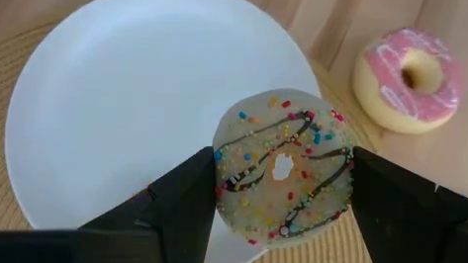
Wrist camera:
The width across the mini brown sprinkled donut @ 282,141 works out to 4 centimetres.
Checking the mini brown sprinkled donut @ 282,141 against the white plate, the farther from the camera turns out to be the white plate.
